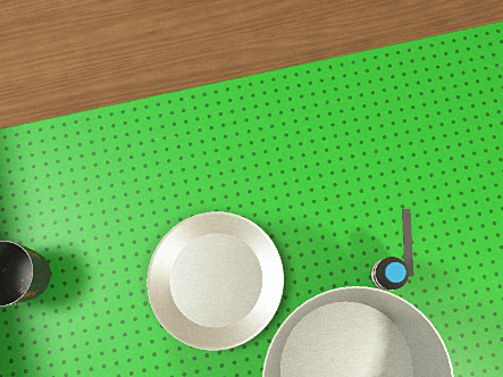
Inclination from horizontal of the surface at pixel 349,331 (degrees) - 0 degrees
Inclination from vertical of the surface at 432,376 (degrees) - 6 degrees
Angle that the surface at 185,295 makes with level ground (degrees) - 0 degrees
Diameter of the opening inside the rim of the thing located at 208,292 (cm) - 22 centimetres
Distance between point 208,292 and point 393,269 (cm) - 31 centimetres
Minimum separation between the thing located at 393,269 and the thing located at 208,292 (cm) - 14 centimetres
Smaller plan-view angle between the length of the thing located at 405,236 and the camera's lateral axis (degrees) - 90 degrees
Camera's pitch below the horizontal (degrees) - 80 degrees
